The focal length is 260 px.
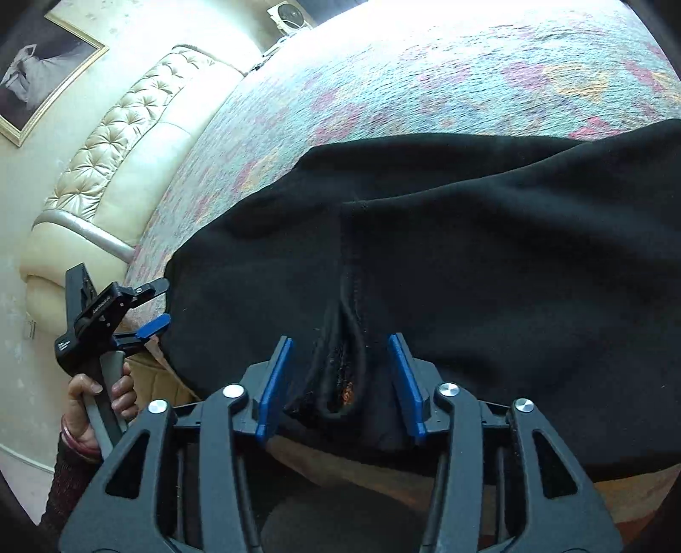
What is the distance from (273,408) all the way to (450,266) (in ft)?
0.35

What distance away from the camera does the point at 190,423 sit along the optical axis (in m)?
0.06

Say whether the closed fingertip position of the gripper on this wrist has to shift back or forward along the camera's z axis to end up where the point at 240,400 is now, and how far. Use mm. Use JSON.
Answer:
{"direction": "back", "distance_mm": 60}

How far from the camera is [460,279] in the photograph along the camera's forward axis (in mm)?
124

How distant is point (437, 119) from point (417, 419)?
20.7 cm

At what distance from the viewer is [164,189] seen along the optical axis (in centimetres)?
94.5

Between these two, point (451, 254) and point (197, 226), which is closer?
point (451, 254)

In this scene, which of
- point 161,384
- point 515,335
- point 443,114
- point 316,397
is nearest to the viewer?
point 515,335

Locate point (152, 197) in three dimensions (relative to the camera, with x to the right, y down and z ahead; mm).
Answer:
(-846, -350, 909)

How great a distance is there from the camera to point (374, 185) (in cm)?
17.9

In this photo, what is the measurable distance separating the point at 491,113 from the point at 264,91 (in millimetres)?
755

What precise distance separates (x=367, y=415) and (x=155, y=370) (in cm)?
111.6

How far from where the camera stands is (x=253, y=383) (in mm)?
83

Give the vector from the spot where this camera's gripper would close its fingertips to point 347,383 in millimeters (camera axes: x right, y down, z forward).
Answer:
(3, 22, 4)

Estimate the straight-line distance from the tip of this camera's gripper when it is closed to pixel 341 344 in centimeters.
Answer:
1.4

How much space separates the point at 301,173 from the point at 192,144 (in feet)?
3.88

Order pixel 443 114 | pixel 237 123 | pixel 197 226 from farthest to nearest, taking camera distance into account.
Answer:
pixel 237 123 → pixel 197 226 → pixel 443 114

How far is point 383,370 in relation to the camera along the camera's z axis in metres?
0.13

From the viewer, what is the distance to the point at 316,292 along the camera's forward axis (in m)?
0.17

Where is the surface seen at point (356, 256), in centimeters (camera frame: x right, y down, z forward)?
(1.0, -1.2, 16.4)

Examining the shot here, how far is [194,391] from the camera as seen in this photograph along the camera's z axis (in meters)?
0.21

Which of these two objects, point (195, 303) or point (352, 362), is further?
point (195, 303)

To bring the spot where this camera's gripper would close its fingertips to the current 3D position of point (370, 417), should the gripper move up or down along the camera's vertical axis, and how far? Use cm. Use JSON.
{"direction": "down", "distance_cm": 3.5}

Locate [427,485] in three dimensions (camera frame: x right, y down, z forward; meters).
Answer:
(0.044, 0.107, 0.097)

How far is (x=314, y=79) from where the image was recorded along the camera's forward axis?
15.89 inches

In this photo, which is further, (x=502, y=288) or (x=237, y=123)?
(x=237, y=123)
